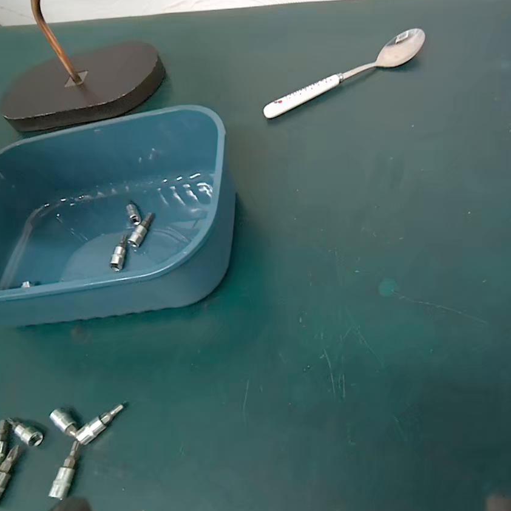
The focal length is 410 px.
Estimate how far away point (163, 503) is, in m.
0.261
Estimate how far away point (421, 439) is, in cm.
25.1
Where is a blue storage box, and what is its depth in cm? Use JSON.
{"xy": [35, 223], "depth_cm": 42.0}
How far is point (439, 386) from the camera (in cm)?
26.5
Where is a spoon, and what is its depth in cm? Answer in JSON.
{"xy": [403, 46], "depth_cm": 43.8}
